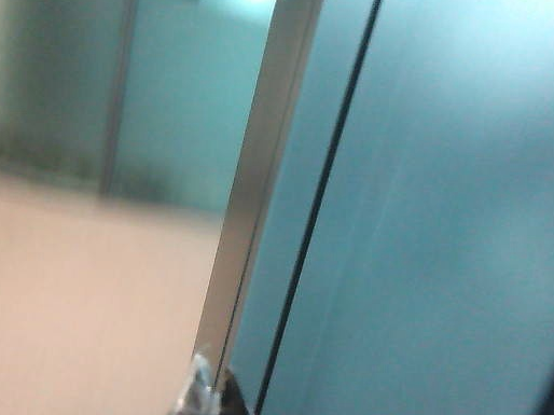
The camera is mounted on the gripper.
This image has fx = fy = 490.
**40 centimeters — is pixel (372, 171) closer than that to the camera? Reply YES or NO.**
YES

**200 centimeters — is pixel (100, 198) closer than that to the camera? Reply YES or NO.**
NO

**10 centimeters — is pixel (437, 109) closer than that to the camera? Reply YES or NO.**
NO

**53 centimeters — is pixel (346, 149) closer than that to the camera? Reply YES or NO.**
YES

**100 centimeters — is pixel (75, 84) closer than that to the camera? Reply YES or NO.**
NO

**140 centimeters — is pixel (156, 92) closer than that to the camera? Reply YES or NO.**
NO

